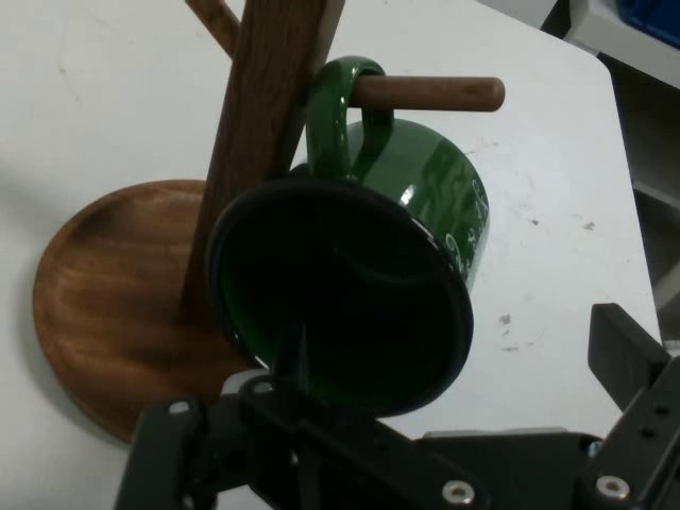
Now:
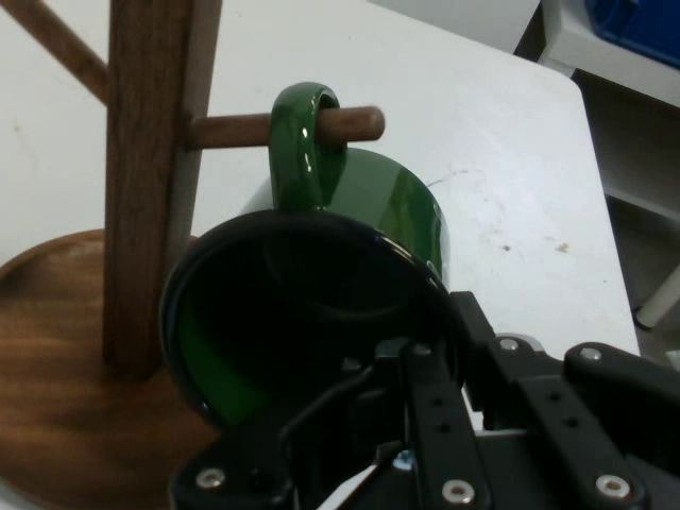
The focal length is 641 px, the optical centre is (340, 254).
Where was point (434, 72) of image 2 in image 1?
[472, 45]
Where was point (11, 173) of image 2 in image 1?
[75, 113]
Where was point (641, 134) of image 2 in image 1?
[652, 122]
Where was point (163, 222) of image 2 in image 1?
[265, 169]
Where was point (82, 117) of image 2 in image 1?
[140, 63]
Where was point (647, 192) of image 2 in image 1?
[654, 181]
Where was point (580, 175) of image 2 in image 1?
[608, 158]
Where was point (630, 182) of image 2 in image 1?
[638, 169]
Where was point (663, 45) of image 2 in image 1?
out of view
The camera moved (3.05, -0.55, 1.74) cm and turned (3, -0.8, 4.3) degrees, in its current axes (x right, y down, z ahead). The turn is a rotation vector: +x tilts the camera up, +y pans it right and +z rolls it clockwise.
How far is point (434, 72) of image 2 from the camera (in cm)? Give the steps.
Match in image 1: (472, 45)
Lens distortion: small
Corrected for the turn = (472, 45) rotated by (-3, 0.8, -4.3) degrees = (465, 72)
Parallax in x = 465 − 434 = 31 px
Pixels from centre = 465 − 340 = 125 px
Depth = (focal length × move right − pixels from centre × move ahead) ÷ parallax = (641 × 3.05 − 125 × 1.74) ÷ 31 = (1955.05 − 217.5) ÷ 31 = 1737.55 ÷ 31 = 56.0 cm
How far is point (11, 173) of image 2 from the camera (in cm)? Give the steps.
Match in image 1: (75, 113)
Lens distortion: small
Corrected for the turn = (75, 113) rotated by (-3, 0.8, -4.3) degrees = (79, 168)
Parallax in x = 79 − 11 = 68 px
Pixels from centre = 79 − 340 = -261 px
Depth = (focal length × move right − pixels from centre × move ahead) ÷ parallax = (641 × 3.05 − (-261) × 1.74) ÷ 68 = (1955.05 − (-454.14)) ÷ 68 = 2409.19 ÷ 68 = 35.4 cm
